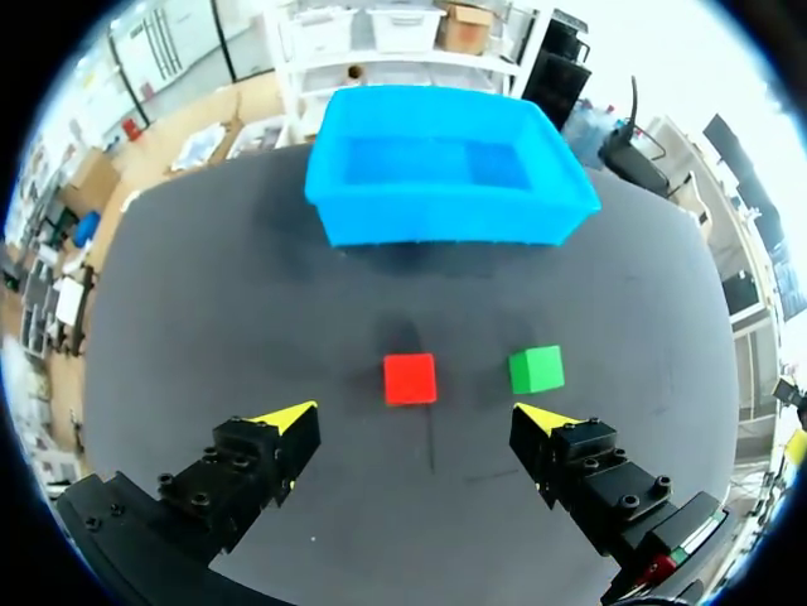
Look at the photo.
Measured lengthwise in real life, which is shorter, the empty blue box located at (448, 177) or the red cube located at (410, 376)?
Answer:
red cube
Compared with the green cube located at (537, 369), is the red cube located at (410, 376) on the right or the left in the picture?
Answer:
left
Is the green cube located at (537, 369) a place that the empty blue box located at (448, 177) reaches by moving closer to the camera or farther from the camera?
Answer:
closer
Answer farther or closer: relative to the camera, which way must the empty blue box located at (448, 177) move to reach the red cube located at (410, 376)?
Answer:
closer
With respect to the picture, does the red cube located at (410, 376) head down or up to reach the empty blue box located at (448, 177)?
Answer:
up
